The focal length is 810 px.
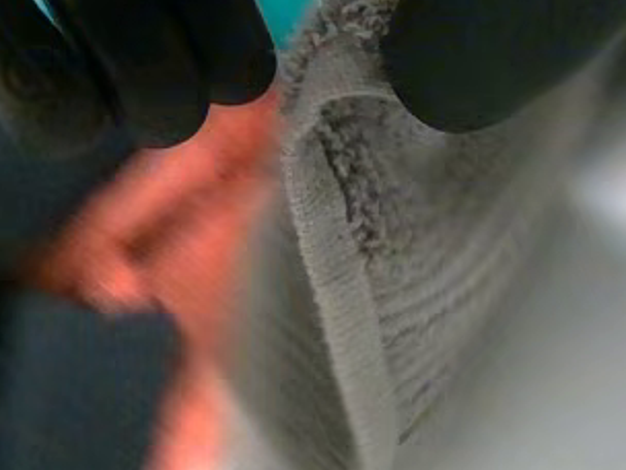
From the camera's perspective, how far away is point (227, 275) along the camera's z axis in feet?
0.739

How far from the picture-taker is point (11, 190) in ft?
0.717

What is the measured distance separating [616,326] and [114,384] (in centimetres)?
11.8

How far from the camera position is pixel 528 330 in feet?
0.534

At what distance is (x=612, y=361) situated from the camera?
0.153 m

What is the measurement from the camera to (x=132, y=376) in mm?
206

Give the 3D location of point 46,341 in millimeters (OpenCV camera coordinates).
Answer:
(-68, 27, 204)

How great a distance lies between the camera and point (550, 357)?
0.158 metres

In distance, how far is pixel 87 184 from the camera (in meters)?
0.241

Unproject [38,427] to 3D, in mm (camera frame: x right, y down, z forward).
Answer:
(-65, 45, 191)

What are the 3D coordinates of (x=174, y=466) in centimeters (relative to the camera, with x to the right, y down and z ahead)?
(-3.3, 5.5, 19.6)

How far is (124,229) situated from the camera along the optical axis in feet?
0.800

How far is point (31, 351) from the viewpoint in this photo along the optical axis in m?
0.202
